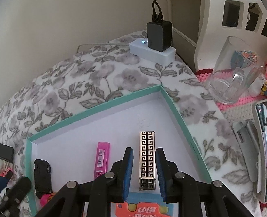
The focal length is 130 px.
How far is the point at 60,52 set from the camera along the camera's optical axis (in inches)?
15.71

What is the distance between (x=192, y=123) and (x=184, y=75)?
0.382ft

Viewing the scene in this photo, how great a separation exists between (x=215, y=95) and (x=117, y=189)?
0.237 m

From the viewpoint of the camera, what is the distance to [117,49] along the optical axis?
1.154 feet

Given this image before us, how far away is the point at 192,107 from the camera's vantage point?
0.660ft

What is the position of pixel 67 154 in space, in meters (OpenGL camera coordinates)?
(-0.118, -0.078, -0.191)

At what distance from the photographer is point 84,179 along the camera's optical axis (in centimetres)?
16.3

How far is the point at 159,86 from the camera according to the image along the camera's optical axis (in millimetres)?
200

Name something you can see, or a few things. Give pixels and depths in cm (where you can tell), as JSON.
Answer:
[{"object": "teal-rimmed white tray", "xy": [99, 107], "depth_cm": 20.3}, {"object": "power strip", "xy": [153, 52], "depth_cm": 26.7}, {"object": "orange-and-blue knife box", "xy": [146, 211], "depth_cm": 10.9}, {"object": "gold patterned case", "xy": [147, 158], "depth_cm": 15.2}, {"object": "pink highlighter", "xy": [102, 159], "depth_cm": 16.6}, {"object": "glass mug", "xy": [233, 76]}]

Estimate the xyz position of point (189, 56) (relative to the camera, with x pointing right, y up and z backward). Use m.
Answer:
(0.175, 0.167, -0.348)

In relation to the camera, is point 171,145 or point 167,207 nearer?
point 167,207

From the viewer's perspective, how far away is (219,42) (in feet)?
0.651

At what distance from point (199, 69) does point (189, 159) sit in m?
0.204

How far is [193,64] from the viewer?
34.1 centimetres

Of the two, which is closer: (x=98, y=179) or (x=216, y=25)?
(x=98, y=179)

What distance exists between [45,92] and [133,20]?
1.273ft

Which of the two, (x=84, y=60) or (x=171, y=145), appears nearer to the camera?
(x=171, y=145)

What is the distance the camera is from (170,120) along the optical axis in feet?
0.633
